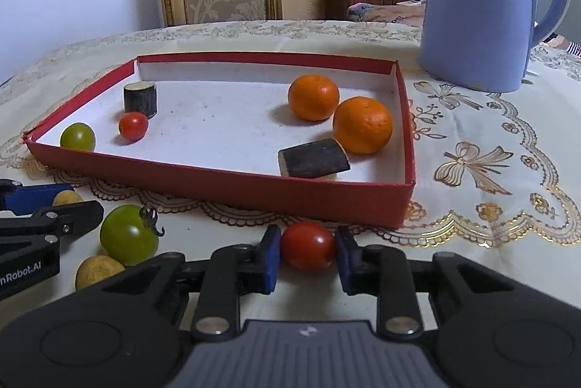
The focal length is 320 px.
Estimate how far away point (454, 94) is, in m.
0.32
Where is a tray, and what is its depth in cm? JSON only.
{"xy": [218, 130], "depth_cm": 26.6}
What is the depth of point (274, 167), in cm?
22.4
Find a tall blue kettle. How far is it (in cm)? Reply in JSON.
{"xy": [481, 32], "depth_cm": 31.1}
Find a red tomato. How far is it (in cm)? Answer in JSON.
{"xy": [307, 246], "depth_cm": 13.0}
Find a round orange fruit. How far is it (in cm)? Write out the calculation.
Pixel: (312, 94)
Endpoints: (287, 98), (339, 98)
Size in pixels = 339 - 287 = 52 px
Actual size ≈ 4.3 cm
Depth = focal length * actual size / size in pixels = 320 * 4.3 / 52 = 26.5 cm
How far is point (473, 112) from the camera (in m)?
0.29
